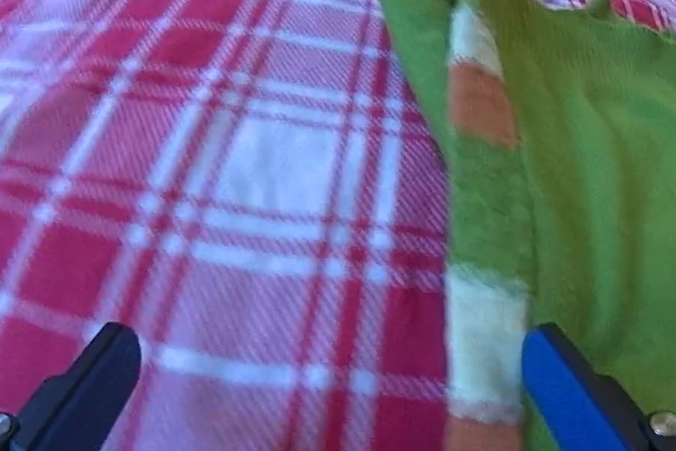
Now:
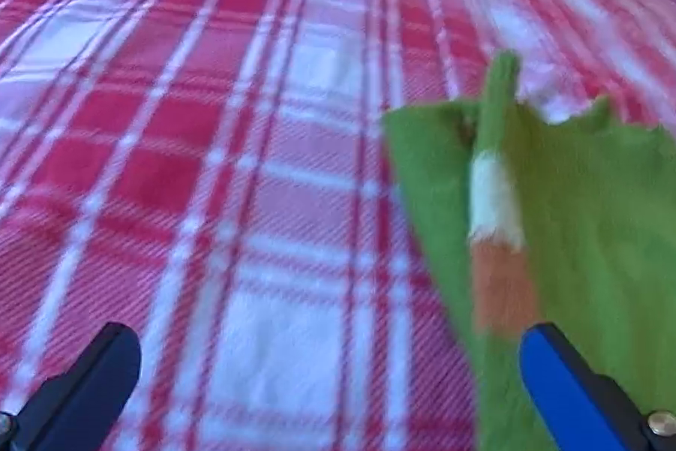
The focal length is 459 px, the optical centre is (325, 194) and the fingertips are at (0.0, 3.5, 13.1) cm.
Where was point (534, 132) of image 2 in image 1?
[523, 9]
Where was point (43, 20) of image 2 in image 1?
out of view
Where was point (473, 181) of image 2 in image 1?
[452, 26]
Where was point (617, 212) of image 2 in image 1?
[608, 76]
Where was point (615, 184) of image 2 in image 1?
[610, 60]
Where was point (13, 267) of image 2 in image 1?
[59, 114]
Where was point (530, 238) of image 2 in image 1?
[508, 74]
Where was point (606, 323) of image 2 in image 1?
[590, 156]
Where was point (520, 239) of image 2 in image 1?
[496, 69]
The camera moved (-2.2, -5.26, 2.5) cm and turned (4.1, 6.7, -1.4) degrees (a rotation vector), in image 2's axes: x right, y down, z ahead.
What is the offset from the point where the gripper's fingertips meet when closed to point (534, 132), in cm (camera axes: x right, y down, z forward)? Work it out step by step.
In image 1: (523, 9)
Lens distortion: too large to triangulate
Depth by eye ≈ 22.3 cm
Right of the camera ≈ 11.0 cm
Down from the camera ≈ -3.3 cm
From the fingertips = (right, down, depth) − fingertips = (11.0, -3.3, 22.3) − (0.0, 3.5, 13.1) = (11.0, -6.8, 9.2) cm
If I closed now, would that point be between the fingertips? no
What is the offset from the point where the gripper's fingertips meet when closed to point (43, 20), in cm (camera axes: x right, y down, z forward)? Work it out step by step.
In image 1: out of view, so can't triangulate
Depth by eye ≈ 24.0 cm
Right of the camera ≈ -18.3 cm
Down from the camera ≈ -11.2 cm
From the fingertips = (right, down, depth) − fingertips = (-18.3, -11.2, 24.0) − (0.0, 3.5, 13.1) = (-18.3, -14.7, 10.9) cm
If I closed now, would that point be between the fingertips? no
